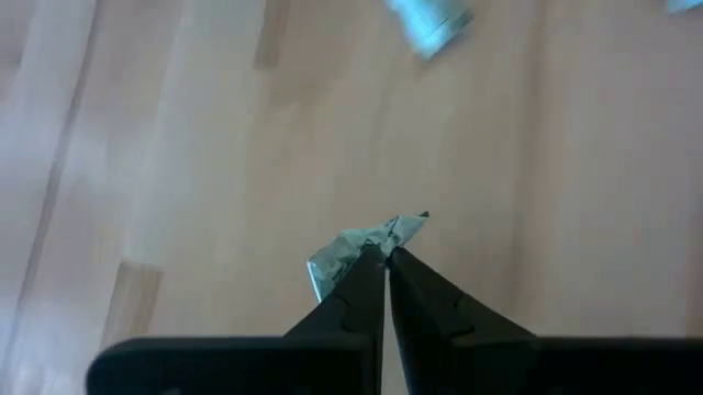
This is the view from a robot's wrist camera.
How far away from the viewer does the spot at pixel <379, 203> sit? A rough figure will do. It's 14cm away.
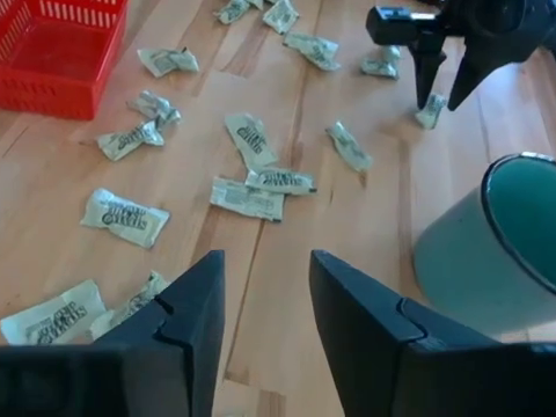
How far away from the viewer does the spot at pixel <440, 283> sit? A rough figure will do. It's 29cm away.
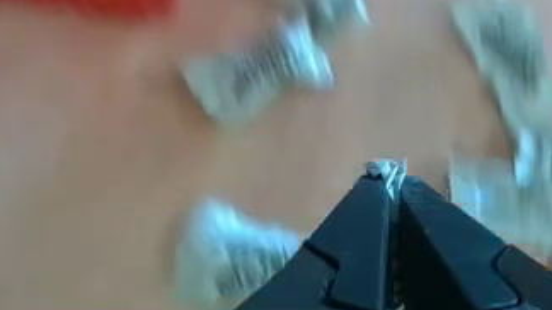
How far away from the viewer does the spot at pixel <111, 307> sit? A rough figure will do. It's 18cm away.
